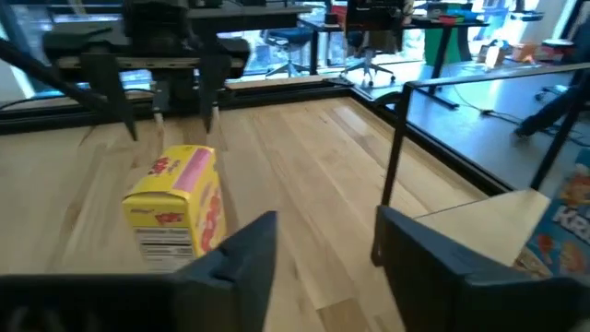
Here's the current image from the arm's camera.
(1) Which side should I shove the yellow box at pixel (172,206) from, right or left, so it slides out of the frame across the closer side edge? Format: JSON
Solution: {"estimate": "right"}
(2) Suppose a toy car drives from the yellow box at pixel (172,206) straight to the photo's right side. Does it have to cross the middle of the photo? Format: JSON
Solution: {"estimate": "yes"}
